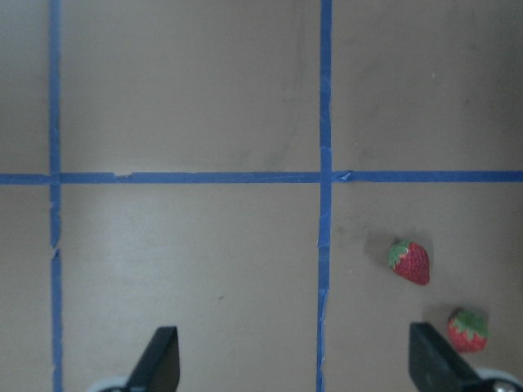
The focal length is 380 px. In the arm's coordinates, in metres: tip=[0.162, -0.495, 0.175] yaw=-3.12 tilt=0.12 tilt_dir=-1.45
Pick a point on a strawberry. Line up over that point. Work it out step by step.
Strawberry: at (407, 256)
Spot straight below the gripper: (281, 264)
Gap right in the image: about 0.105 m
Gap up in the image: about 0.009 m
Image right, in the arm's axes = (cos(yaw), sin(yaw)) = (cos(-3.12), sin(-3.12)) = (-1.000, -0.022)
Image up, in the arm's axes = (-sin(yaw), cos(yaw)) = (0.022, -1.000)
Move = gap right * image right + gap up * image up = 0.105 * (-1.000, -0.022) + 0.009 * (0.022, -1.000) = (-0.105, -0.011) m
Goal = tip + move = (0.162, -0.495) + (-0.105, -0.011) = (0.057, -0.506) m
Distance to move = sqrt((-0.105)^2 + (-0.011)^2) = 0.106 m
Lined up to begin with (within 0.02 m)? 0.106 >= 0.02, so no
